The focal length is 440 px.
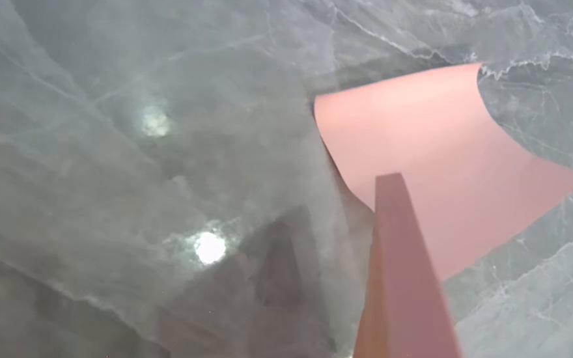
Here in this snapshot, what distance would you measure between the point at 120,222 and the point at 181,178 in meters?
0.018

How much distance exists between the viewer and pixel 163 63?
0.130 metres

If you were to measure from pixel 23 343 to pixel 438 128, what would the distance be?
0.440ft

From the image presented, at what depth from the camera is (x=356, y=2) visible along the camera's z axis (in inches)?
6.16

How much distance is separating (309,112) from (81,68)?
6.0 cm

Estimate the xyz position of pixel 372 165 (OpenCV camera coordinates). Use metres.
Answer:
(0.030, -0.004, 0.144)

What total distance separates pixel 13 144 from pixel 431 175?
118 mm

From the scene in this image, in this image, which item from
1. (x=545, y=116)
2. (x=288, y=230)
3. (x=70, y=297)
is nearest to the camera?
(x=70, y=297)

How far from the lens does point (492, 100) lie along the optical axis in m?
0.173

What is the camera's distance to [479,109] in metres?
0.168

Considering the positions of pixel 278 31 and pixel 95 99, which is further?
pixel 278 31

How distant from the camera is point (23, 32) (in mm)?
120

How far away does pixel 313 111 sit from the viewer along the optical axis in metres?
0.142

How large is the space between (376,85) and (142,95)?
0.072 m

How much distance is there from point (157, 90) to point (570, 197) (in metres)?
0.175

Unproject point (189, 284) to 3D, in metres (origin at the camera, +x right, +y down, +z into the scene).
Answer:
(-0.024, 0.026, 0.121)

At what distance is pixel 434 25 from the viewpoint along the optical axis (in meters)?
0.168

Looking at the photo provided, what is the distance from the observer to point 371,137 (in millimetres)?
146

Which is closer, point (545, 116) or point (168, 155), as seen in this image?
point (168, 155)

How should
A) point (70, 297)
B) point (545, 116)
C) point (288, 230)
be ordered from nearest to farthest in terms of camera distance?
point (70, 297)
point (288, 230)
point (545, 116)

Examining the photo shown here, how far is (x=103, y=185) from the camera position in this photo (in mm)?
119

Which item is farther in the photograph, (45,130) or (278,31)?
(278,31)

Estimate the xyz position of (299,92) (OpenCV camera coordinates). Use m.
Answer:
(0.005, -0.025, 0.142)
